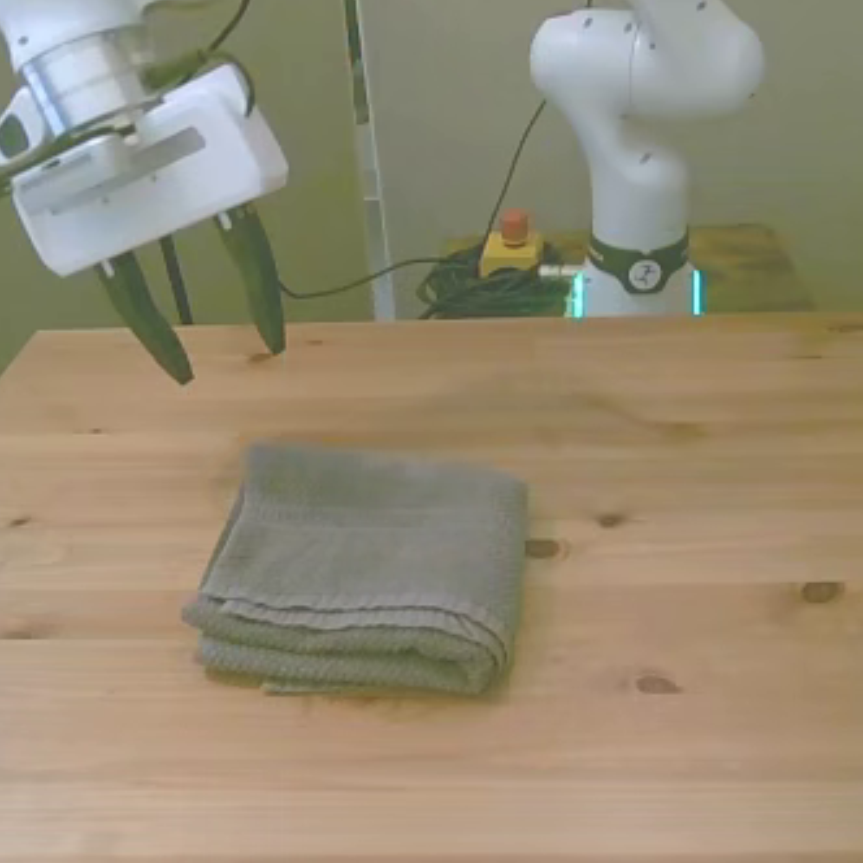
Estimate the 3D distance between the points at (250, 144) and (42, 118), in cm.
13.3
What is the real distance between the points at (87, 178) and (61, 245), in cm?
5.6
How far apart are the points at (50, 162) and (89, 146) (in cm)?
3.8
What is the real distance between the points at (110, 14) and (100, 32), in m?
0.015
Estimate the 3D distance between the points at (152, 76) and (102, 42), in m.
0.034
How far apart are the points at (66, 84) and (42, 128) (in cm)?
3.8
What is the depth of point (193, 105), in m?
0.624
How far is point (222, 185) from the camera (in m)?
0.640
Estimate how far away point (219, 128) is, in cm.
62.4
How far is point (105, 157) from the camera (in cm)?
66.3
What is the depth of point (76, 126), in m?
0.629
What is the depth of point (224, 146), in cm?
62.8
